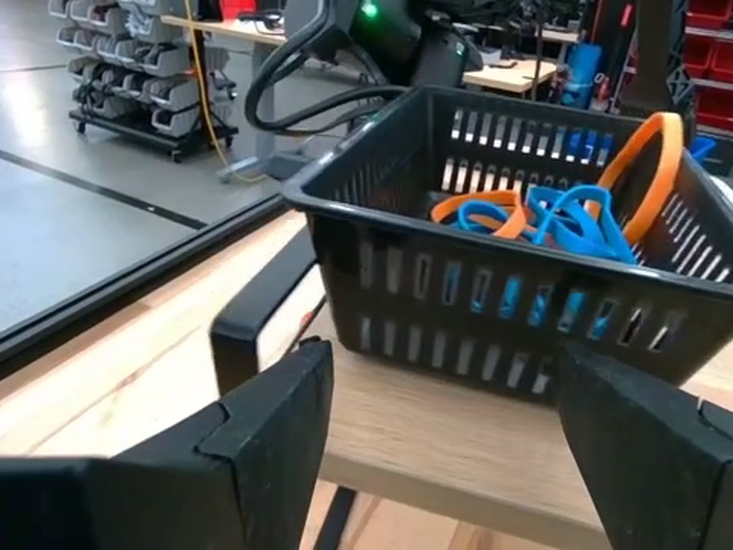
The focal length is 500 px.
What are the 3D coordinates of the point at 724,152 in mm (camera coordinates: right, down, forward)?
(2591, -891, 3379)

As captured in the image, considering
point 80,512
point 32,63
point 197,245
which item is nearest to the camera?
point 80,512

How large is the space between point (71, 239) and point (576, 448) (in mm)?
2389

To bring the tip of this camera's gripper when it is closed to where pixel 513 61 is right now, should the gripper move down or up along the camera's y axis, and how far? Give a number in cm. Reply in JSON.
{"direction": "up", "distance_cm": 96.2}

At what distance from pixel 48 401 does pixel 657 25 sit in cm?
64.6

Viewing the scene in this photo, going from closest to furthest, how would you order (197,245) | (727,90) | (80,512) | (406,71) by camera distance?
1. (80,512)
2. (406,71)
3. (197,245)
4. (727,90)

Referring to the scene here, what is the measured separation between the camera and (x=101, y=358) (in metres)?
0.35

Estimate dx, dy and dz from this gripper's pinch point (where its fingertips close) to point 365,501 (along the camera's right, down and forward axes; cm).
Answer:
(-1.8, 10.3, 15.8)

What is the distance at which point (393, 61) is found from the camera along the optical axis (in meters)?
0.33

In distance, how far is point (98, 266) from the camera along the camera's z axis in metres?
1.97

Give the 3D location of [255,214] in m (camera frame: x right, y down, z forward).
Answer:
(-0.116, -0.064, 0.534)

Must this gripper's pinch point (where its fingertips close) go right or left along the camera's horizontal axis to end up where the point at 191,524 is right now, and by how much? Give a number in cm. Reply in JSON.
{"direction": "left", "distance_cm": 3.5}

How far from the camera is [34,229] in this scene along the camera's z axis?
2172 millimetres

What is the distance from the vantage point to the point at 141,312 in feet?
1.31

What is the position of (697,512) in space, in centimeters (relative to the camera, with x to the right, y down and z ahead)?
(4.2, 3.0, 5.9)

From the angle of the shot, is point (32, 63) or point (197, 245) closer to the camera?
point (197, 245)

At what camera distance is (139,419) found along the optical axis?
30.9 centimetres

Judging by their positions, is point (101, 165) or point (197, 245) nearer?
point (197, 245)

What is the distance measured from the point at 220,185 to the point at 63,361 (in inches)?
97.63

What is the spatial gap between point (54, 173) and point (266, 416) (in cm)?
310.2

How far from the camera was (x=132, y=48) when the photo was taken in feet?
8.95

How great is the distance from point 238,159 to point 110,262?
1259mm

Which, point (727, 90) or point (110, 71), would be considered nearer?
point (110, 71)

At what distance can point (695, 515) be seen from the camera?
0.06m

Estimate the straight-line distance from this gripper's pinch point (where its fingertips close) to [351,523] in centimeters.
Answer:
18.4

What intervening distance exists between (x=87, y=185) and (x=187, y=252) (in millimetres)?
2493

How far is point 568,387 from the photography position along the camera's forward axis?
0.310 ft
